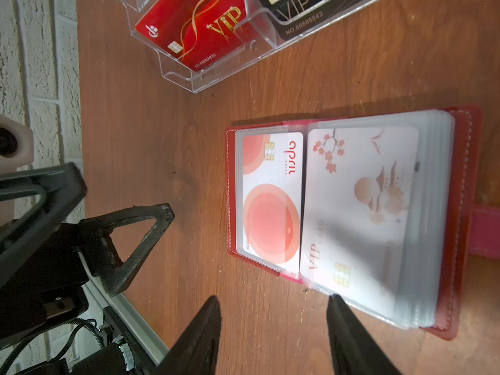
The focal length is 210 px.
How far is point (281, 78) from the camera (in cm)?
15.2
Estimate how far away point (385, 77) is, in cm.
11.6
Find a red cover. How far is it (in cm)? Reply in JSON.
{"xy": [466, 114], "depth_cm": 9.5}
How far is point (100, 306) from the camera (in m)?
0.392
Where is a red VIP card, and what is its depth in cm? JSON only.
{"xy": [187, 27], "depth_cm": 15.4}
